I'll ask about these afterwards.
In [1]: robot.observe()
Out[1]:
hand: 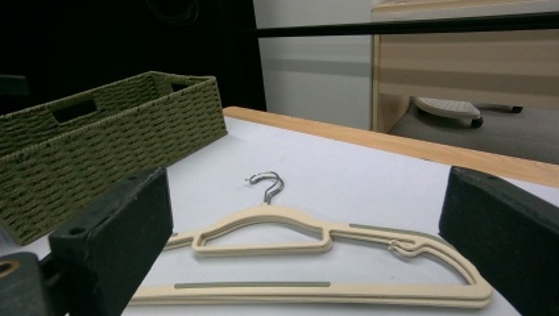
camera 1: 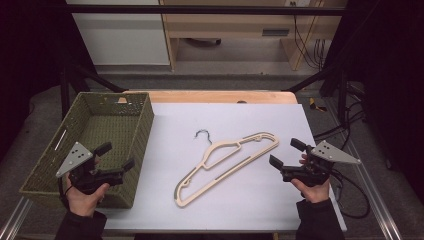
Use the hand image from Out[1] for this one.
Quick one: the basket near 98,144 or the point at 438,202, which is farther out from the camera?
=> basket near 98,144
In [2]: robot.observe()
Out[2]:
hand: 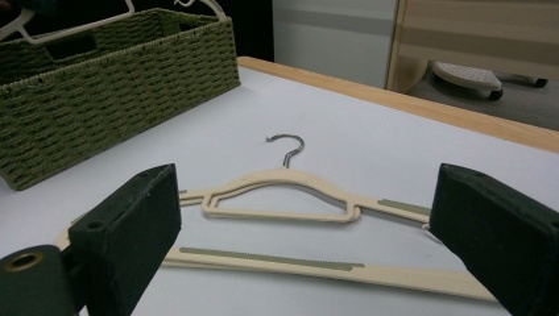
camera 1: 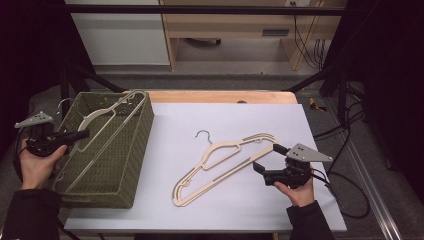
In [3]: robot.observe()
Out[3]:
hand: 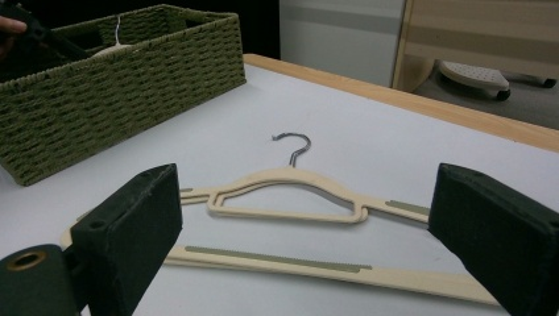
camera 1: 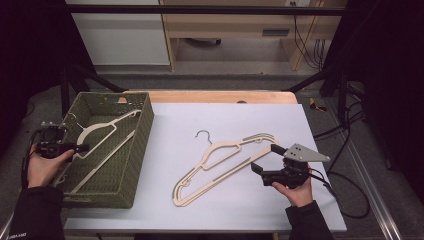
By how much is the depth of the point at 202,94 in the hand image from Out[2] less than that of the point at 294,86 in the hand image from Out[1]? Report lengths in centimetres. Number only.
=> 124.2
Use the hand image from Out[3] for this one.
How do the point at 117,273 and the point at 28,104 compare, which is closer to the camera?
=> point at 117,273
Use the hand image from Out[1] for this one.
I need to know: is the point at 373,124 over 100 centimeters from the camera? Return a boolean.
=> true
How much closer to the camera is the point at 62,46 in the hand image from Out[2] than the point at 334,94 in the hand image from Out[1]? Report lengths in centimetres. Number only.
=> 109.3
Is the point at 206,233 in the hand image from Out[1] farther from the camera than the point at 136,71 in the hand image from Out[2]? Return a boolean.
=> false
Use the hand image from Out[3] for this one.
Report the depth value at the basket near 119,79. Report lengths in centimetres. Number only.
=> 38.3
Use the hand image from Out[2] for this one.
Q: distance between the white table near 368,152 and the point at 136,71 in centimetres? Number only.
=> 33.5
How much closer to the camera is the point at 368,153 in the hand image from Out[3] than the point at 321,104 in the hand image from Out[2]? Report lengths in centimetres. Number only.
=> 11.3
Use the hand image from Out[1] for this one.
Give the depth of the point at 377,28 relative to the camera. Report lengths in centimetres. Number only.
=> 107.2
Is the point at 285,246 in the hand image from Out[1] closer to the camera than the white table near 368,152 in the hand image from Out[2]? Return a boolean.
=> true
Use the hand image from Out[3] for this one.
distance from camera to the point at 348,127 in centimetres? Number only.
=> 40.1
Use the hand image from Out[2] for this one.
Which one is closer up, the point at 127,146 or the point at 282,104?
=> point at 127,146
